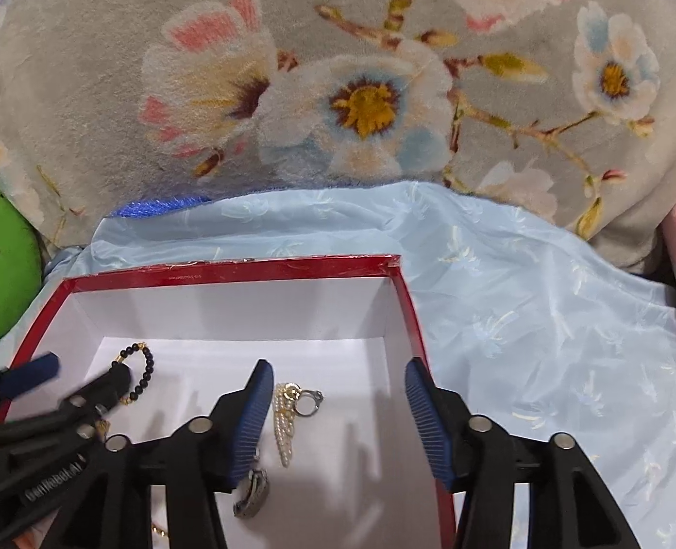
<question>please estimate depth for the spot at [460, 468]
[1] 0.028 metres
[2] 0.006 metres
[3] 0.013 metres
[4] 0.060 metres</question>
<answer>[4] 0.060 metres</answer>
<question>Work out how far the spot at [444, 252] is from the camera's viewpoint.
[1] 0.559 metres
[2] 0.283 metres</question>
<answer>[2] 0.283 metres</answer>
<question>Give me the range from the camera to the spot at [284, 390].
[1] 0.213 metres
[2] 0.103 metres</question>
<answer>[1] 0.213 metres</answer>
<question>Estimate the distance between the camera and the spot at [519, 235].
[1] 0.215 metres
[2] 0.464 metres
[3] 0.316 metres
[4] 0.147 metres</question>
<answer>[3] 0.316 metres</answer>
<question>Please report how much more distance separates the camera from the spot at [367, 99] than from the spot at [434, 396].
[1] 0.265 metres
[2] 0.175 metres</question>
<answer>[2] 0.175 metres</answer>
<question>Can you tell how far the spot at [227, 106] is from the camera?
[1] 1.086 metres
[2] 0.134 metres
[3] 0.269 metres
[4] 0.541 metres</question>
<answer>[3] 0.269 metres</answer>
<question>Compute the norm of the vector from the spot at [227, 106] to the spot at [460, 468].
[1] 0.163 metres
[2] 0.344 metres
[3] 0.723 metres
[4] 0.078 metres</question>
<answer>[2] 0.344 metres</answer>
